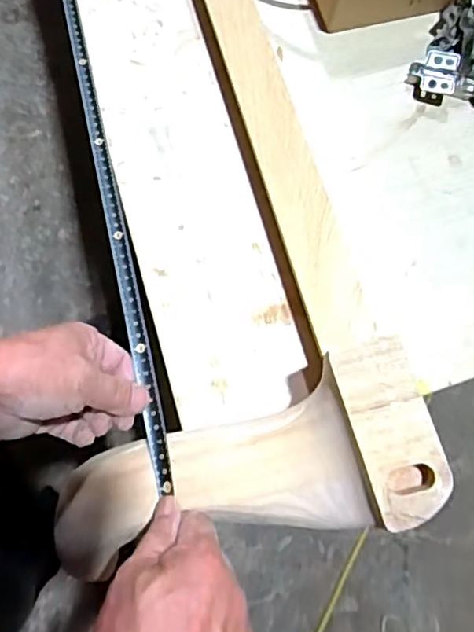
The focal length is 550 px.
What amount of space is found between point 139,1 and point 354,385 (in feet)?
1.58

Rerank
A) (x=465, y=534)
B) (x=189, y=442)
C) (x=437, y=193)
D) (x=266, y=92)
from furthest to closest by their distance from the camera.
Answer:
(x=465, y=534) > (x=437, y=193) > (x=266, y=92) > (x=189, y=442)

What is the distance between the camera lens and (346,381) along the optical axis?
403 millimetres

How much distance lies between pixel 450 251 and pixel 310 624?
928 mm

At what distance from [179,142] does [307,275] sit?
195 millimetres

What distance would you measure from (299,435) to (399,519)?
7.9 centimetres

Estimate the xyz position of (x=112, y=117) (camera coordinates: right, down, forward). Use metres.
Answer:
(-0.132, -0.212, 0.543)

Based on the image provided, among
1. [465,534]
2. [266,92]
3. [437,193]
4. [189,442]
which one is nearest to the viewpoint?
[189,442]

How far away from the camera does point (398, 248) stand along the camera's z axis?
1.791 ft

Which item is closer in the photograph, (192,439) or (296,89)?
(192,439)

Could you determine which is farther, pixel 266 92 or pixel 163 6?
pixel 163 6

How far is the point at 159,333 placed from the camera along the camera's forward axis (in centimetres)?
51.9

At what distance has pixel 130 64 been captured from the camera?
558mm

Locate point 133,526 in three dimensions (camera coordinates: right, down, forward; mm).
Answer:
(-75, 138, 433)

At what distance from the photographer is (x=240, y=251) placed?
1.751 feet

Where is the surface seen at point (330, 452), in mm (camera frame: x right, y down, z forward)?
(63, 86, 425)

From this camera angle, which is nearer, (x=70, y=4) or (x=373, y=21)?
(x=70, y=4)

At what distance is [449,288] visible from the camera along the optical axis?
54.1 cm

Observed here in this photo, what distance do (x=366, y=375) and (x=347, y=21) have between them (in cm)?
40.3

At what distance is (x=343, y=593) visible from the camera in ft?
4.11

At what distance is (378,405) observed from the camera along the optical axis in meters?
0.40

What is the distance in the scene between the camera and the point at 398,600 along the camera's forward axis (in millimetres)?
1236

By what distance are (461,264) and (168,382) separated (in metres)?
0.30
